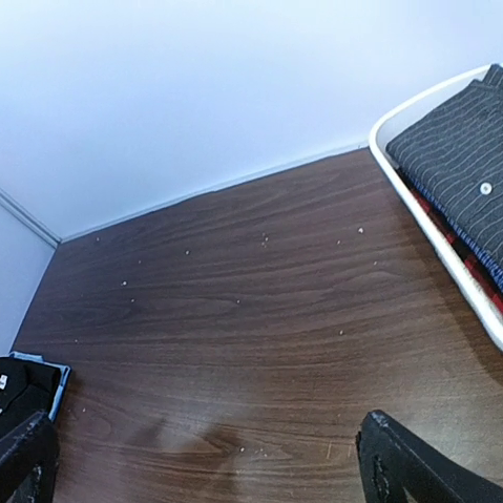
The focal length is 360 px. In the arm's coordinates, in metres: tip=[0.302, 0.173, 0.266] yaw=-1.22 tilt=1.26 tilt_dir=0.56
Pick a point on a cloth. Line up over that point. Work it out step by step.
Cloth: at (456, 154)
Going straight down, the gripper lands at: (369, 482)
Offset right in the image: about 0.203 m
Offset up in the image: about 0.262 m
Image right, in the arm's axes = (cos(yaw), sin(yaw)) = (cos(-1.22), sin(-1.22)) = (0.344, -0.939)
Image up, in the arm's axes = (-sin(yaw), cos(yaw)) = (0.939, 0.344)
Move = offset right * image right + offset up * image up = 0.203 * (0.344, -0.939) + 0.262 * (0.939, 0.344) = (0.316, -0.100) m
New position = tip + move = (0.302, 0.173) + (0.316, -0.100) = (0.618, 0.073) m
Length of the move = sqrt(0.316^2 + (-0.100)^2) = 0.331 m
Lined up already (within 0.02 m)? 0.331 >= 0.02, so no
